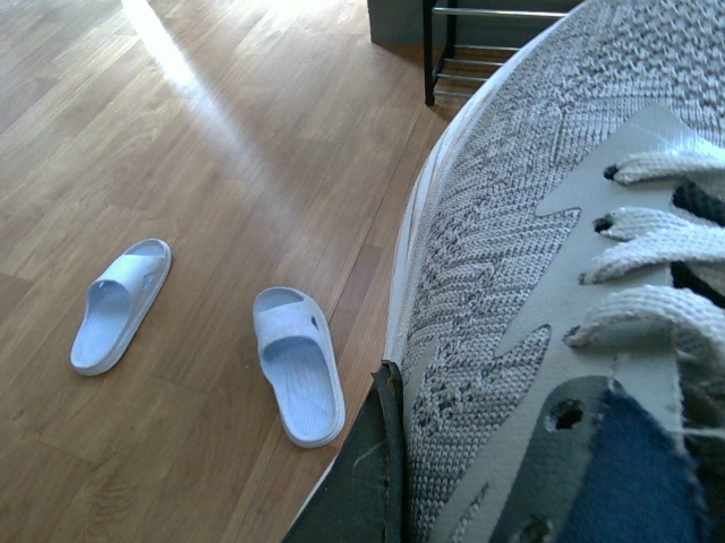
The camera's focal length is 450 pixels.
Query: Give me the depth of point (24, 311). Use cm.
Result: 73.5cm
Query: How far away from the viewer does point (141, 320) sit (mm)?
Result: 683mm
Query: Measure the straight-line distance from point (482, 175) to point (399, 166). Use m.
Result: 0.681m
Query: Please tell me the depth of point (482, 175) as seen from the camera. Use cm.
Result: 10.7cm
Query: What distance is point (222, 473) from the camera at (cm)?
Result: 54.9cm
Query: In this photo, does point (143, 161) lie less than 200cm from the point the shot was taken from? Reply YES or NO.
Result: YES
